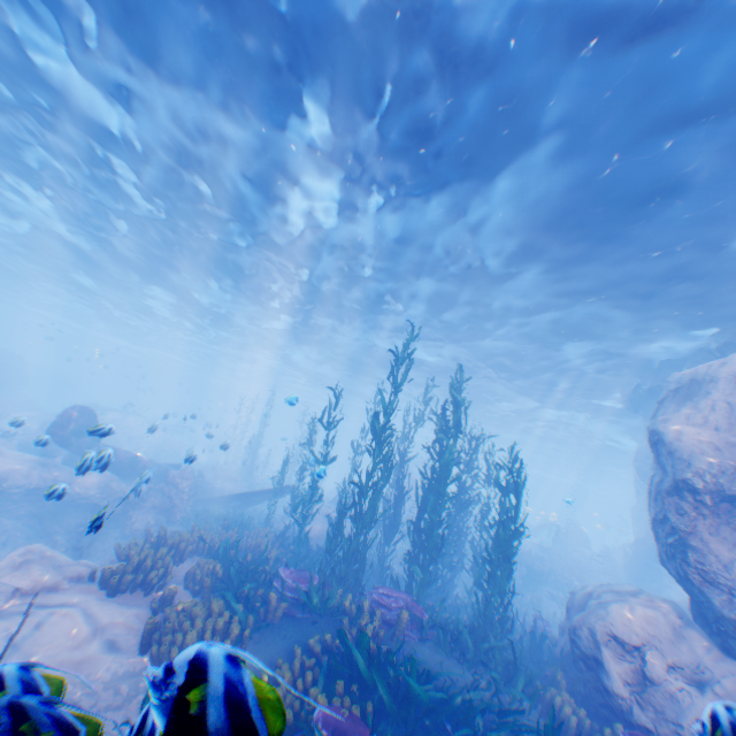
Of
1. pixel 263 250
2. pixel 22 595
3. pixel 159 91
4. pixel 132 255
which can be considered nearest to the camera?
pixel 22 595

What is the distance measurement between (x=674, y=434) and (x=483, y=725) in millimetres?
7598

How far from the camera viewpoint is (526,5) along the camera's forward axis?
259 inches

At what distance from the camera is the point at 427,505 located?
1023 centimetres

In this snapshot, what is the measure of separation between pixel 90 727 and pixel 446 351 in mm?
22676

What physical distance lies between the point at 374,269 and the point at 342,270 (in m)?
1.76

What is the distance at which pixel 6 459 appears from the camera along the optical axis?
1556 cm

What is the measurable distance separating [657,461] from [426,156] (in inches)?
407

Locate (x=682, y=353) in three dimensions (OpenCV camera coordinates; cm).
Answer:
(1378, -63, 1612)

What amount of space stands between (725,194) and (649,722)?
11.3 meters

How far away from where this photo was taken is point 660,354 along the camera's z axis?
16.7m

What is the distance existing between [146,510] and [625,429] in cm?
3252

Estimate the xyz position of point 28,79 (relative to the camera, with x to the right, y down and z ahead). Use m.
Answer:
(-10.59, -8.98, 11.47)

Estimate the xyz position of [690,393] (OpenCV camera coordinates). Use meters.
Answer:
(9.16, 0.73, 10.45)

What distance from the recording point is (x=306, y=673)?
643 cm

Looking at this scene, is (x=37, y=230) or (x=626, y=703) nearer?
(x=626, y=703)

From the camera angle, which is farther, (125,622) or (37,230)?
(37,230)

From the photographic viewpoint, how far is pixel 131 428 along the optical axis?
31656 millimetres

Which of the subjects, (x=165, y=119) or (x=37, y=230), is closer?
(x=165, y=119)

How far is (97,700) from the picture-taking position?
18.6 ft

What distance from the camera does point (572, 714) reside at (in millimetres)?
6828

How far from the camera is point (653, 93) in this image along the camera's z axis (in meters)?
7.32

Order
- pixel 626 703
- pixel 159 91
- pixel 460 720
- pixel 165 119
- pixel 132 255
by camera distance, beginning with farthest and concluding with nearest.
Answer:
pixel 132 255, pixel 165 119, pixel 159 91, pixel 626 703, pixel 460 720
